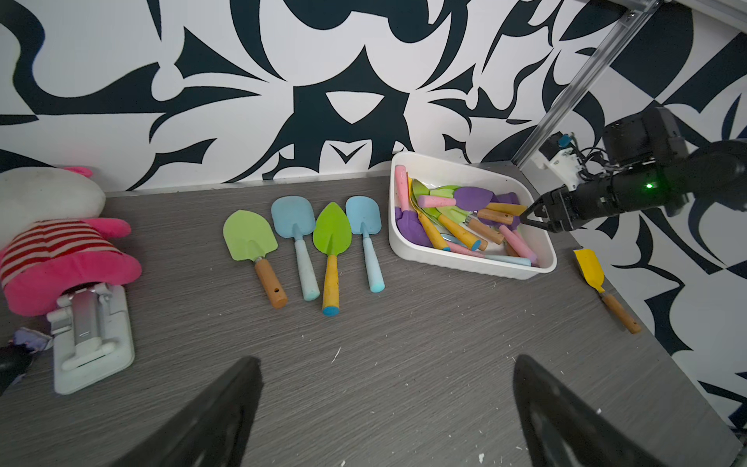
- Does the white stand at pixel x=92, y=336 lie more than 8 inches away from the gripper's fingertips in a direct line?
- Yes.
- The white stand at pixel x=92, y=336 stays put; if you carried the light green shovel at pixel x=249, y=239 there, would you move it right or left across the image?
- Left.
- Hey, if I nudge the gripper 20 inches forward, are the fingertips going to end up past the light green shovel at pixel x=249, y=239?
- Yes.
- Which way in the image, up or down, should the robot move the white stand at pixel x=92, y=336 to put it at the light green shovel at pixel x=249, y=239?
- Up.
